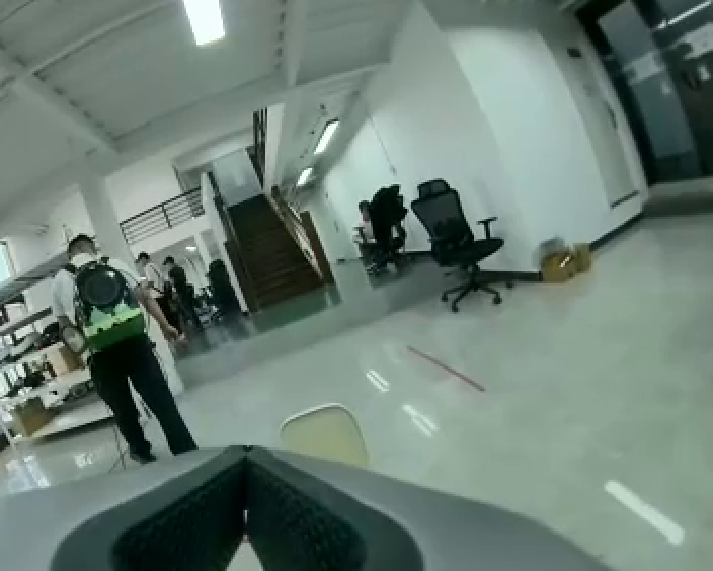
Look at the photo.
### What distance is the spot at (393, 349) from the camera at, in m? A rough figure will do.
About 2.44 m.

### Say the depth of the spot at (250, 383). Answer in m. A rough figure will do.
About 2.56 m.

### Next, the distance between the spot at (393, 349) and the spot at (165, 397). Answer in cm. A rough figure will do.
About 169 cm.

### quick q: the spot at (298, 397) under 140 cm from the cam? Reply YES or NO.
NO.

